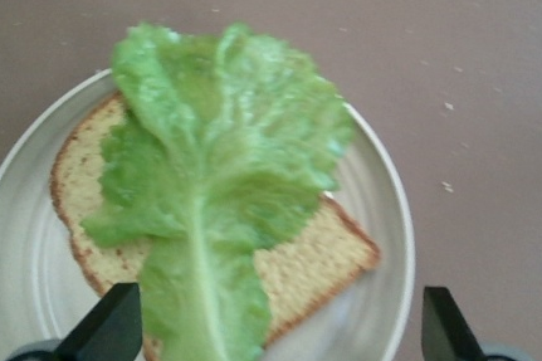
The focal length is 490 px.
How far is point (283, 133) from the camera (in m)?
0.219
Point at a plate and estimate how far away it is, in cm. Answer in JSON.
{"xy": [30, 293], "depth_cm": 21.5}
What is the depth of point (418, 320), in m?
0.249
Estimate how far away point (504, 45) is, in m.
0.299
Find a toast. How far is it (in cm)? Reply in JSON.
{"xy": [304, 272], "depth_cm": 22.4}
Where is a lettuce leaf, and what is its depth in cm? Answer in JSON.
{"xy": [226, 149], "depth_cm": 21.1}
